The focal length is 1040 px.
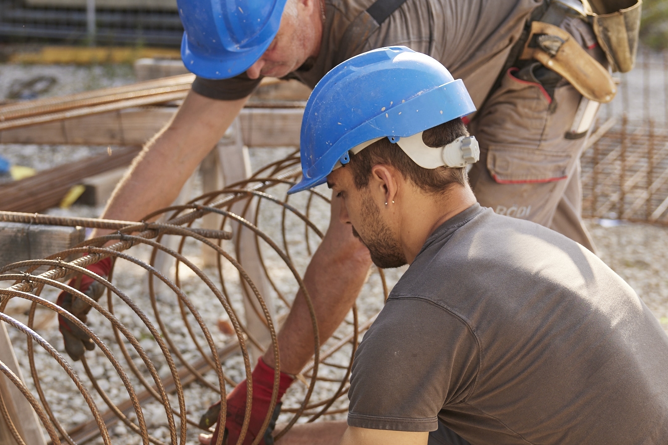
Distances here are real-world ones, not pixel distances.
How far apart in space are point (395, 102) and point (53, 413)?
8.27ft

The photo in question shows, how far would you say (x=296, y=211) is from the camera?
9.79ft

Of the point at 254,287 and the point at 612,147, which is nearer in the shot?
the point at 254,287

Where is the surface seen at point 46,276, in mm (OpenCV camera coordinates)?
(-655, 122, 2322)

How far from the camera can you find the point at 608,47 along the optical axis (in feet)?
10.9

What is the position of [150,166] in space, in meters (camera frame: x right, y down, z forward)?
(-0.52, -0.16, 2.93)

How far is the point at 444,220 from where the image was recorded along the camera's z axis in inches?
82.7

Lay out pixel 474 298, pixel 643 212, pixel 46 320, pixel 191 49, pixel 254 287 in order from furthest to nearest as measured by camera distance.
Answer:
1. pixel 643 212
2. pixel 46 320
3. pixel 191 49
4. pixel 254 287
5. pixel 474 298

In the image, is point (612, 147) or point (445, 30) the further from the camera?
point (612, 147)

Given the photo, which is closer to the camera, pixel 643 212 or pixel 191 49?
pixel 191 49

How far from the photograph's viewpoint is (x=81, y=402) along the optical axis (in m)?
4.10

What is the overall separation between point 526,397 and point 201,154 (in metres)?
1.35

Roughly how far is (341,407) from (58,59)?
23.8ft

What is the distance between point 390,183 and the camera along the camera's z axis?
2073 mm

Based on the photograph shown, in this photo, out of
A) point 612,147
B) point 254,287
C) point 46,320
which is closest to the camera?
point 254,287

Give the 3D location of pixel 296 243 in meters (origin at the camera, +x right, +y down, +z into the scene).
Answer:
(-0.22, 0.12, 6.01)

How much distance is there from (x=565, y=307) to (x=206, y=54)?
121 cm

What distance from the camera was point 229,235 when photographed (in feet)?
7.97

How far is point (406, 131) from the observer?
79.9 inches

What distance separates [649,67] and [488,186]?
25.7 feet

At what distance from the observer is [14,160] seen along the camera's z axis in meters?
7.45

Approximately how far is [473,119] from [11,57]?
8168mm

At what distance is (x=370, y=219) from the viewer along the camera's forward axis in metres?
2.12
